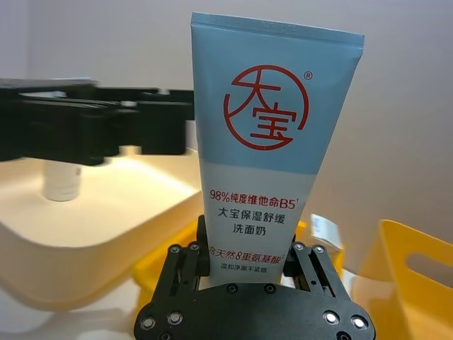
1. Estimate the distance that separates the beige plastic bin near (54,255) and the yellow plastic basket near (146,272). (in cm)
7.7 cm
